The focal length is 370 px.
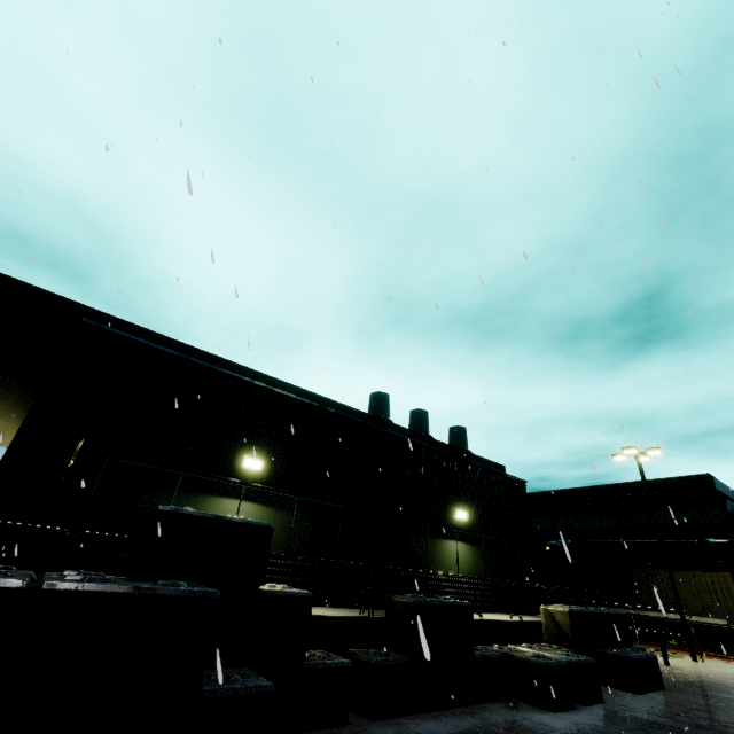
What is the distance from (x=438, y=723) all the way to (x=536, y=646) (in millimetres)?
5016

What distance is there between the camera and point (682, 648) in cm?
2053

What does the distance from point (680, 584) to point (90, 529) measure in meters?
31.5

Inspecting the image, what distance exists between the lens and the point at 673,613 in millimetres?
22875

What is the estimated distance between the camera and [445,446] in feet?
83.4

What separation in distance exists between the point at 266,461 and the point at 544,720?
7.93 m

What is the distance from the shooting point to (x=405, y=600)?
7961mm

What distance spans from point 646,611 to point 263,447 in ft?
94.2

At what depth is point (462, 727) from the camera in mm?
6441

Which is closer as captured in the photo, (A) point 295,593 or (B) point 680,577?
(A) point 295,593

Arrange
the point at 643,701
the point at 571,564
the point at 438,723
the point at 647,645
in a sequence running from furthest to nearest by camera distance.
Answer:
the point at 571,564 > the point at 647,645 > the point at 643,701 > the point at 438,723

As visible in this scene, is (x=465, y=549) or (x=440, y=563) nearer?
(x=440, y=563)

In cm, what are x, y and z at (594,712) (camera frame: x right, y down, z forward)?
(496, 754, 800)

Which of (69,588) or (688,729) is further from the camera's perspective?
(688,729)

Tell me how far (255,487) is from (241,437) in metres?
1.32

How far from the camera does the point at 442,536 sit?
1269 centimetres

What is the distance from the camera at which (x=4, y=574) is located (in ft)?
13.0

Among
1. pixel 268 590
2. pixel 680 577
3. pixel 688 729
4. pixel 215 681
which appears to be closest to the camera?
pixel 215 681

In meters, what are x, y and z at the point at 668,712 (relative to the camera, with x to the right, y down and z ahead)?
(6.99, 8.03, 8.52)

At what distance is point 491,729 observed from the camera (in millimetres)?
6465

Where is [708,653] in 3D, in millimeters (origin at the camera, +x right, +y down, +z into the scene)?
(18332, 15374, 19719)

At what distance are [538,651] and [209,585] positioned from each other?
8.95m

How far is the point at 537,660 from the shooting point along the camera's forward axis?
27.5 ft
